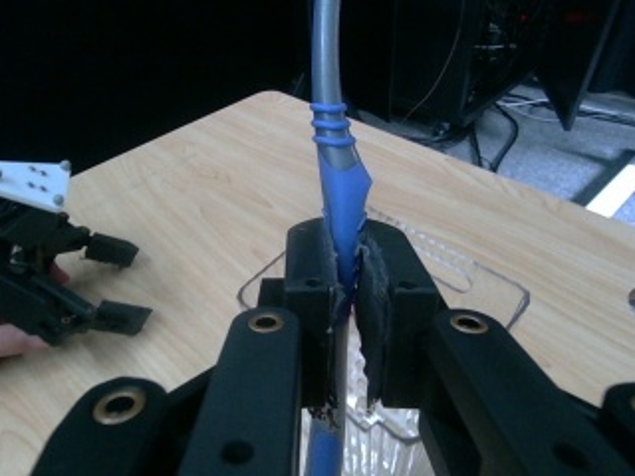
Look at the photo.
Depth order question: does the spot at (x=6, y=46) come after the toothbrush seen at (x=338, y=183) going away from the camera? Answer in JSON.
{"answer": true}
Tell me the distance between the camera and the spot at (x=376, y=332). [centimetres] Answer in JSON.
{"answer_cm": 8.2}
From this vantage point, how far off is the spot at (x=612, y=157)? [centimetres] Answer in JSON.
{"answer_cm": 153.2}
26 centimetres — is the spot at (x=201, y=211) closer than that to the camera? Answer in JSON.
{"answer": false}
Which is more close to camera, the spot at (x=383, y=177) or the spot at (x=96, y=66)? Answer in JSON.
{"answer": "spot at (x=383, y=177)"}
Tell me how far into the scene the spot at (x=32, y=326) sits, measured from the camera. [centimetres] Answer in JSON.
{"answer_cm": 27.0}
